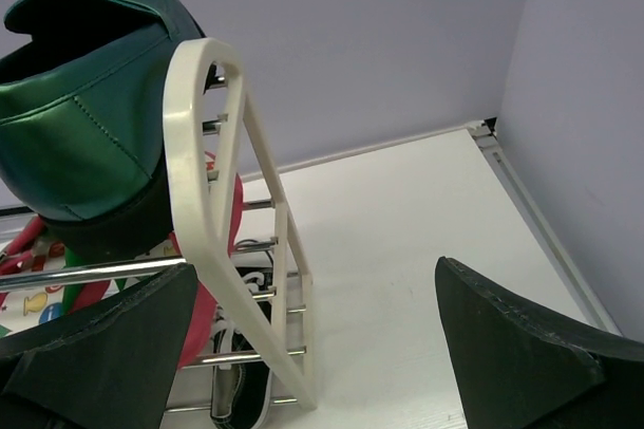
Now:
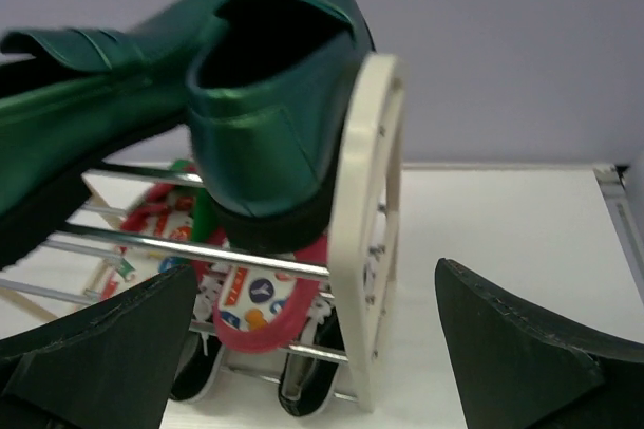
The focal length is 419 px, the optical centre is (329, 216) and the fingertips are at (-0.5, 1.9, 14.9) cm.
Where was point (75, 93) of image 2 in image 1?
out of view
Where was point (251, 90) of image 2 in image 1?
[26, 82]
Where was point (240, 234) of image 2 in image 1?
[78, 244]
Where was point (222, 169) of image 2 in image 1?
[27, 175]
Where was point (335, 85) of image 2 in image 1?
[149, 76]
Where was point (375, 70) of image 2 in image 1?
[186, 53]
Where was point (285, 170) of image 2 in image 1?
[101, 163]
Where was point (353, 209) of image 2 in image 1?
[188, 189]
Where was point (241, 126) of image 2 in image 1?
[24, 122]
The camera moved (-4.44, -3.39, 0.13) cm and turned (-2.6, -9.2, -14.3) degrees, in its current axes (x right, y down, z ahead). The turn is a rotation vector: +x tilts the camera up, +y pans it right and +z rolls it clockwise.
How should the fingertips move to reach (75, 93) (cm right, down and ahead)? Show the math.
Same point in image 1: out of view, so can't triangulate
Estimated depth ≈ 25.2 cm
Right of the camera ≈ -15.5 cm
Down from the camera ≈ -7.5 cm
Offset = (right, down, depth) - fingertips = (-15.5, -7.5, 25.2) - (-0.5, 1.9, 14.9) = (-15.0, -9.4, 10.3) cm
Would the fingertips close on that exact spot? no
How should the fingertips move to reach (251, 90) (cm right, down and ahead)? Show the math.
Same point in image 1: (26, 82)
Lens distortion: small
Without the rotation = (26, 82) rotated by (2.6, 9.2, 14.3) degrees = (154, 16)
Shift in x = 154 - 251 = -97 px
Pixels from centre = 154 - 329 = -175 px
Depth = (focal length × move right - pixels from centre × move ahead) / shift = (419 × (-4.44) - (-175) × 0.13) / (-97) = (-1860.36 - (-22.75)) / (-97) = -1837.61 / (-97) = 18.9 cm
Right of the camera = (x - centre x) × depth / focal length = (251 - 329) × 18.9 / 419 = -3.5 cm
Down from the camera = (y - centre y) × depth / focal length = (90 - 216) × 18.9 / 419 = -5.7 cm
Offset = (right, down, depth) - fingertips = (-3.5, -5.7, 18.9) - (-0.5, 1.9, 14.9) = (-3.0, -7.6, 4.0) cm
Would the fingertips close on that exact spot? no
